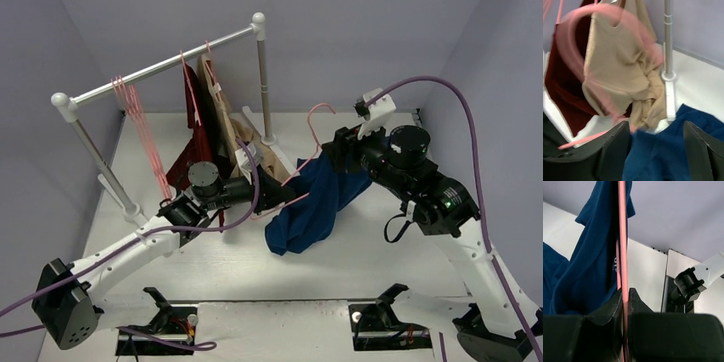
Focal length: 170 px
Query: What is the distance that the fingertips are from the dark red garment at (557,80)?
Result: 31 cm.
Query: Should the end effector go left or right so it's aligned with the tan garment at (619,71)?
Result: Left.
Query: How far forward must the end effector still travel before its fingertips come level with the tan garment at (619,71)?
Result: 34 cm.
